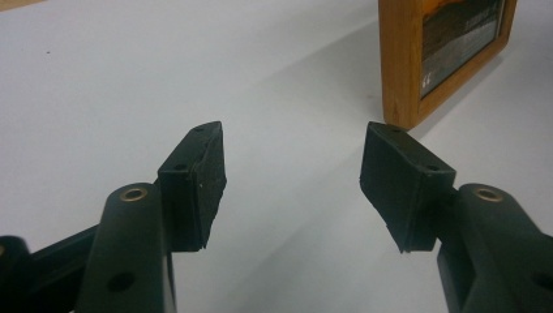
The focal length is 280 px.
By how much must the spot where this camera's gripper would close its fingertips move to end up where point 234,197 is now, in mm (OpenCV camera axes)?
(-28, 27, 50)

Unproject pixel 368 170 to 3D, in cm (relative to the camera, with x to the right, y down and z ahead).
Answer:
(3.4, 0.5, 10.5)

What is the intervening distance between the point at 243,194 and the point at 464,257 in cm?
11.3

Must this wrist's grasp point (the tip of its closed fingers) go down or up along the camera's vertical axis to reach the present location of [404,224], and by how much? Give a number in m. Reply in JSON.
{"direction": "down", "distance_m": 0.025}

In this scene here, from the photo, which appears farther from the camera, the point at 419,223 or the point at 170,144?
the point at 170,144

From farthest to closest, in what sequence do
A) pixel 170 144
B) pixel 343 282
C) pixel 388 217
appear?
pixel 170 144 → pixel 343 282 → pixel 388 217

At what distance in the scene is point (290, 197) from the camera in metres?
0.160

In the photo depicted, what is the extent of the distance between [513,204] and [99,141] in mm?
202

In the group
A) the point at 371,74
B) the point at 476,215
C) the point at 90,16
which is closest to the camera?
the point at 476,215

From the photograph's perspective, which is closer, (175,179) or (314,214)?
(175,179)

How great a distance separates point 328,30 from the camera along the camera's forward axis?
0.282 meters

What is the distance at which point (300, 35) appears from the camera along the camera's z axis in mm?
273

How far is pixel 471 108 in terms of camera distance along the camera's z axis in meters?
0.218

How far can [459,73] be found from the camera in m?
0.212

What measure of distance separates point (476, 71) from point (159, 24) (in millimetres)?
287

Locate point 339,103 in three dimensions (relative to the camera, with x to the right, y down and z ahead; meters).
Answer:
(0.048, -0.040, 0.214)

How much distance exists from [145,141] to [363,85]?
169 millimetres

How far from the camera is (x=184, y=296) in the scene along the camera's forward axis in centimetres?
12.4

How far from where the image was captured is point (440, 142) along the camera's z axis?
0.635 feet

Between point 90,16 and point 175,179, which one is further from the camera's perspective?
point 90,16

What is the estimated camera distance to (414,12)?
15.0cm

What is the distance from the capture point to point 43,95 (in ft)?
0.657

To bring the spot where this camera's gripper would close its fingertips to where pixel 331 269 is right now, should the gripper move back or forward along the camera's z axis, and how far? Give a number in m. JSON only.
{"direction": "forward", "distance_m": 0.028}

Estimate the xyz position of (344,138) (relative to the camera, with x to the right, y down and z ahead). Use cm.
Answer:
(4.6, -1.2, 19.1)

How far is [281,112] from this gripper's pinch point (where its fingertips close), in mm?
100

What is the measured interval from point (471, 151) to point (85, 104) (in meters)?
0.267

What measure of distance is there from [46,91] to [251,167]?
0.535 ft
